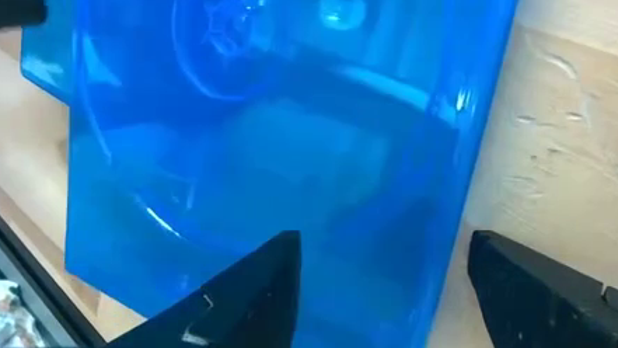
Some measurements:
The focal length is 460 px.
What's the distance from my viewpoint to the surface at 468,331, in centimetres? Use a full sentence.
The camera sees the surface at 468,331 at a depth of 10.3 centimetres.
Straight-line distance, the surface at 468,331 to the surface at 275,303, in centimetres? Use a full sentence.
In the real scene, the surface at 468,331 and the surface at 275,303 are separated by 5.1 centimetres, point to point.
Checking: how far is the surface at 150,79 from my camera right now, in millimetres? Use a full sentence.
The surface at 150,79 sits 166 millimetres from the camera.
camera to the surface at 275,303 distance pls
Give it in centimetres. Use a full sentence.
From the lens, the surface at 275,303 is about 8.0 centimetres away.
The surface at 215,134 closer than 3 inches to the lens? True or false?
False
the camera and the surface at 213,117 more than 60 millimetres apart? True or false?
True
